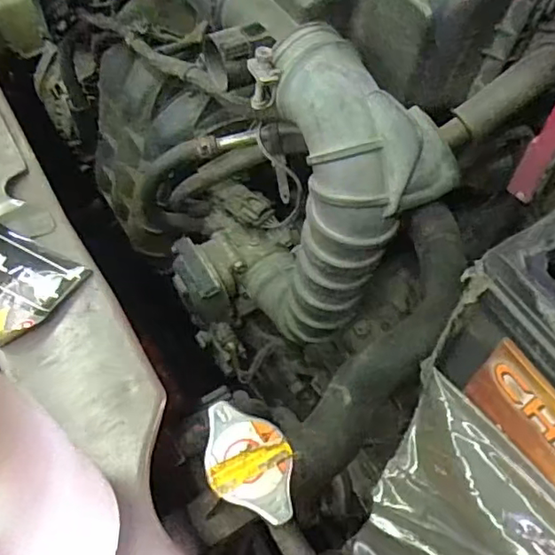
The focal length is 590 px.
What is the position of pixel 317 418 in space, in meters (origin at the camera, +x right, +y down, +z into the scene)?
(0.026, 0.089, 0.371)

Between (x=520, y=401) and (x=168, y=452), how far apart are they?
8.09 inches

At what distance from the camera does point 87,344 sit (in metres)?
0.328

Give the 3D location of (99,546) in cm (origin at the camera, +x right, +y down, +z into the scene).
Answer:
(-7.6, 11.5, 25.1)

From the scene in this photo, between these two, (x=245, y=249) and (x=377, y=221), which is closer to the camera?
(x=377, y=221)

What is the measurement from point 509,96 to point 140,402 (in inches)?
10.72

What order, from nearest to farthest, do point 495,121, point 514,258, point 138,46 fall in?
point 514,258
point 495,121
point 138,46

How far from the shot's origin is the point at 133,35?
51.6 cm

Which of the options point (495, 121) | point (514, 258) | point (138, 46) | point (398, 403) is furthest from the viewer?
point (138, 46)

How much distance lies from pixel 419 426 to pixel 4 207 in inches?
11.58

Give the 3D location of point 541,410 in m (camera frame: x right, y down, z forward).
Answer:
(0.135, 0.068, 0.300)

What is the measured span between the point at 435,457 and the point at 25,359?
0.814 ft

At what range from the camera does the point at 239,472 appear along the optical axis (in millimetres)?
284

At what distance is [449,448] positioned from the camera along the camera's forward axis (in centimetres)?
35.4

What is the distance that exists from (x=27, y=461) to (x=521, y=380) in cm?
23.5

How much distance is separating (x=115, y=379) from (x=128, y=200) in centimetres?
29.6

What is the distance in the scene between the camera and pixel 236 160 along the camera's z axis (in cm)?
48.5

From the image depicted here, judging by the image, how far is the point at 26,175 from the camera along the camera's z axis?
1.301 ft

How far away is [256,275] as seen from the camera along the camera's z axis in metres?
0.515

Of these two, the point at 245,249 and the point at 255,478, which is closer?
the point at 255,478

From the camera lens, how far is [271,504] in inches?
10.90

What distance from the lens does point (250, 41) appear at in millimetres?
354

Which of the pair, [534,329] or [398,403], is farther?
[398,403]
